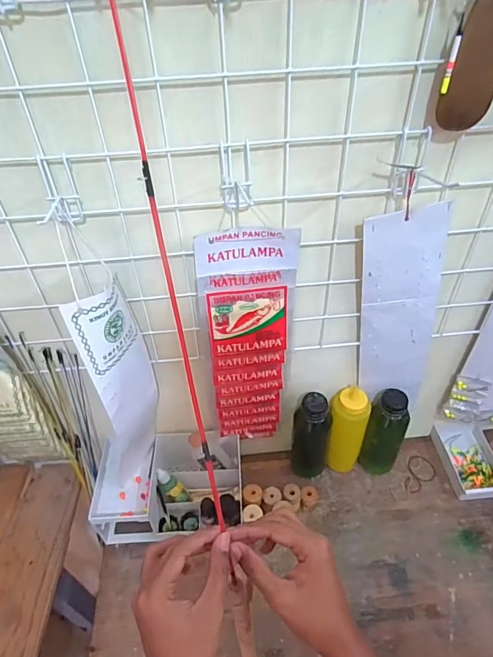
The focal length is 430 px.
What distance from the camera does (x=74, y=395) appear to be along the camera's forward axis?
62.7 cm

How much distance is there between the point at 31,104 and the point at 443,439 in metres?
0.811

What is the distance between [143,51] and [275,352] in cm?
37.1

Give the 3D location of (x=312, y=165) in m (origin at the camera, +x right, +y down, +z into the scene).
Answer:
(0.069, -0.170, 0.446)

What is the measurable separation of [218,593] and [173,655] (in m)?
0.054

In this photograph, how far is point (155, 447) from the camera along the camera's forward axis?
2.311 feet

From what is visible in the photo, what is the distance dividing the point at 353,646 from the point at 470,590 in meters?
0.396

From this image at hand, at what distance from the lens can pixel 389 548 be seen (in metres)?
0.690

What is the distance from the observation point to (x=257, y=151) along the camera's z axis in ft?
1.427

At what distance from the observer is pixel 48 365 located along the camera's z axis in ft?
1.944

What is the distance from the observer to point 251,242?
0.484 meters

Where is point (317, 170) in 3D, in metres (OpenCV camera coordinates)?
(0.074, -0.166, 0.451)

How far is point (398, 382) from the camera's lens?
0.673 metres

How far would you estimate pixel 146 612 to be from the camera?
1.128 ft

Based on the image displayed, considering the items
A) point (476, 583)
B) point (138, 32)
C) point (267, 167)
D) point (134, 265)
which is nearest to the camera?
point (138, 32)

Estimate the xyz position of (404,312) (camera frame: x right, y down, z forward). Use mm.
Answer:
(210, -21, 570)

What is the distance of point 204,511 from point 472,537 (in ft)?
1.430

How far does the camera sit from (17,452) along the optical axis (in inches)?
26.24

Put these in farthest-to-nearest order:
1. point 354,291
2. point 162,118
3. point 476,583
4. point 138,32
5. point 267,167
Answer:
point 476,583 → point 354,291 → point 267,167 → point 162,118 → point 138,32

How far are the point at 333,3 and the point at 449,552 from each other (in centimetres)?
75.1

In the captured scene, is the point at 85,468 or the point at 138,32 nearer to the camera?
the point at 138,32

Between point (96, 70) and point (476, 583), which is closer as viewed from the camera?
point (96, 70)
